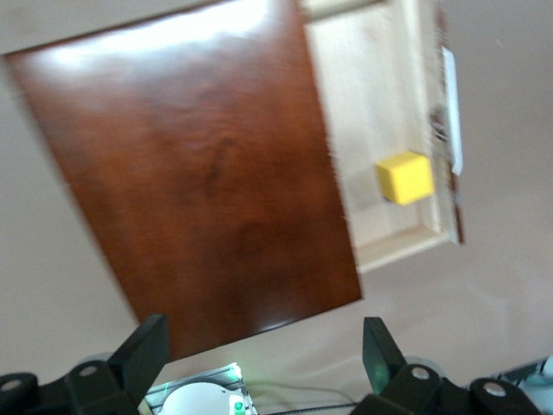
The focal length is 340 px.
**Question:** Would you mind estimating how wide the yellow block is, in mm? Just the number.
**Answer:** 69

